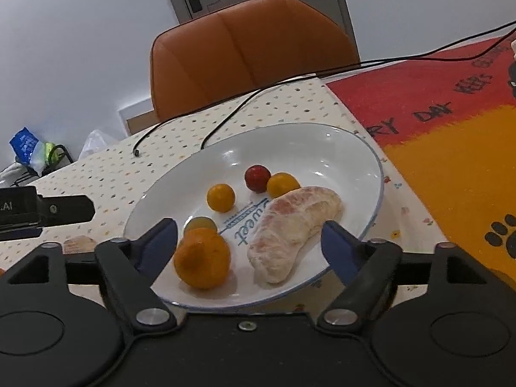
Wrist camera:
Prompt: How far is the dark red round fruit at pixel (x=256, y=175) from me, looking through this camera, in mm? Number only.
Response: 269

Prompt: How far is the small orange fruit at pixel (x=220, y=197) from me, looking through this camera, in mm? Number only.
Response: 258

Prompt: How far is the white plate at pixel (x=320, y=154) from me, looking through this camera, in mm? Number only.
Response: 266

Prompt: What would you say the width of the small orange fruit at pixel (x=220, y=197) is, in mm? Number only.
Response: 24

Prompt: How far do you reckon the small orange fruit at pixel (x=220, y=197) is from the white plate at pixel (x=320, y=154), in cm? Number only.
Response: 9.1

